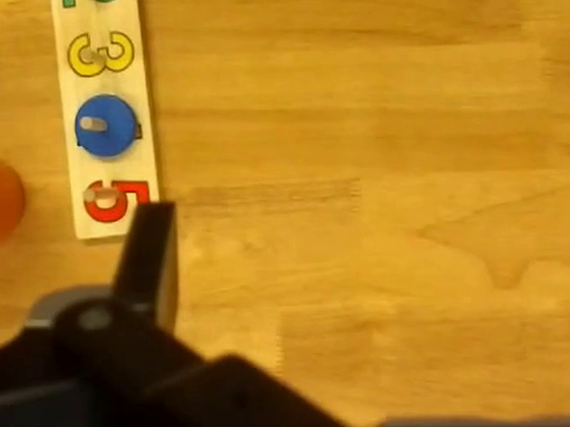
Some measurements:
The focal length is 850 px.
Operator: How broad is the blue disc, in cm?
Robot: 4.0 centimeters
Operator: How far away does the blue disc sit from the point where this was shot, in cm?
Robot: 51.9 centimeters
